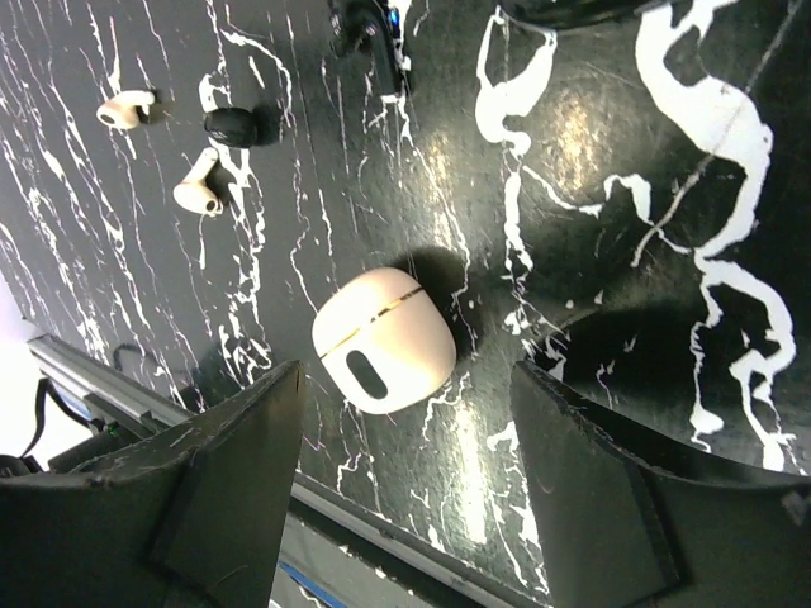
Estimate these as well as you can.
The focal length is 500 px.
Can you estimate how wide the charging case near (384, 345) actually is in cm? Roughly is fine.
4 cm.
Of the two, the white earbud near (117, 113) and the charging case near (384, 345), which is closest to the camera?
The charging case.
